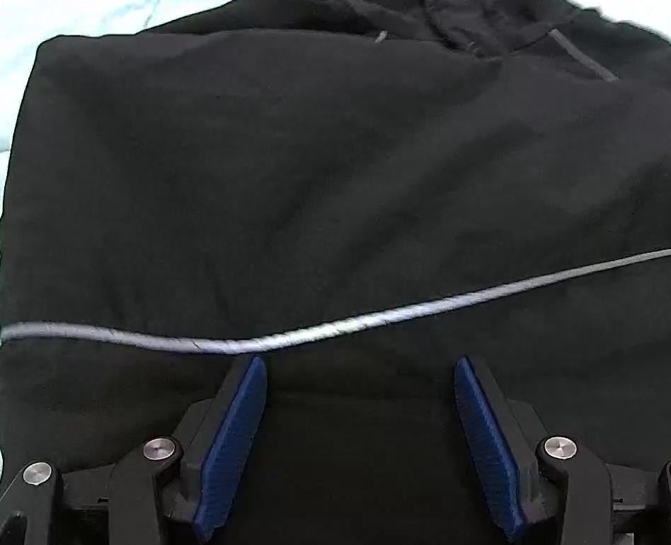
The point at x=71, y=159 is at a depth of 12.8 centimetres.
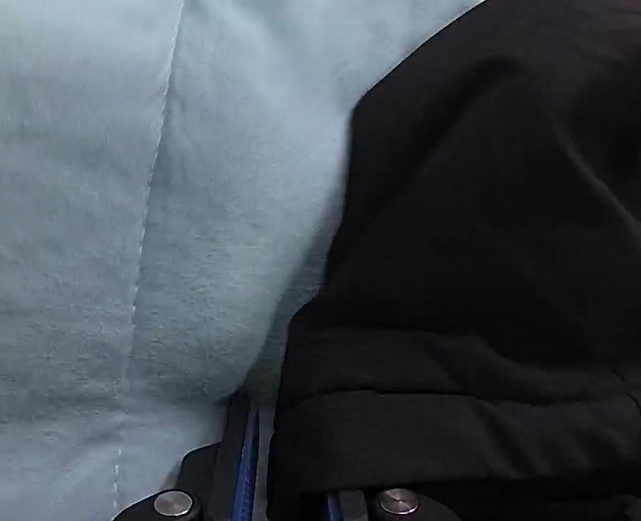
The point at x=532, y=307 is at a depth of 9.9 centimetres.
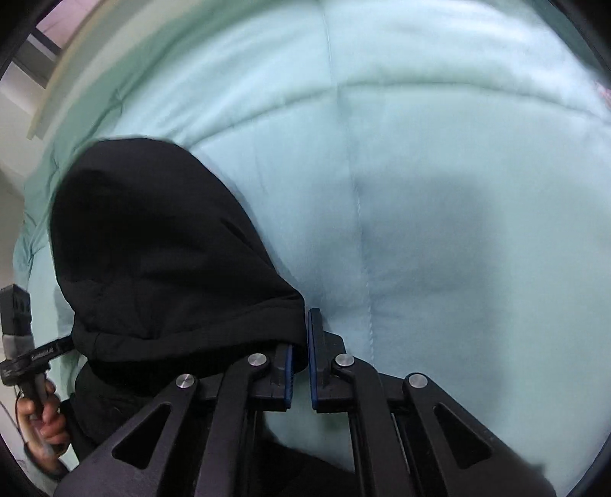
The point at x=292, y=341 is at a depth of 9.1 centimetres.
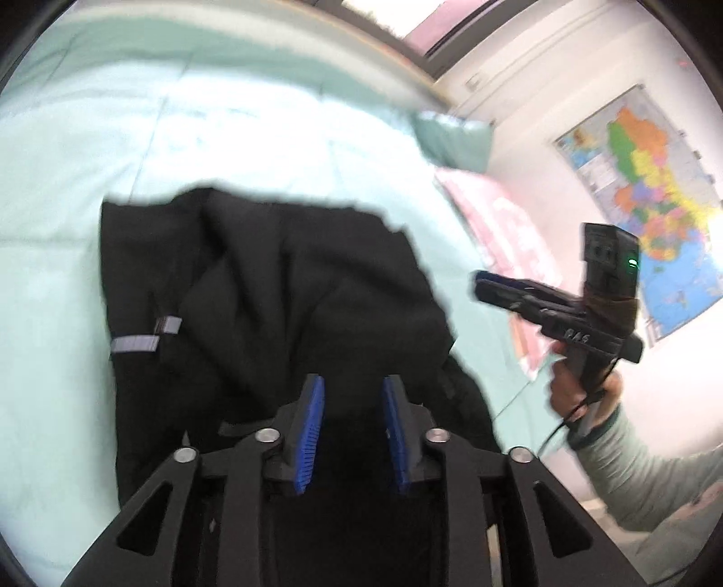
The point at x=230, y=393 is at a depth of 20.9 centimetres.
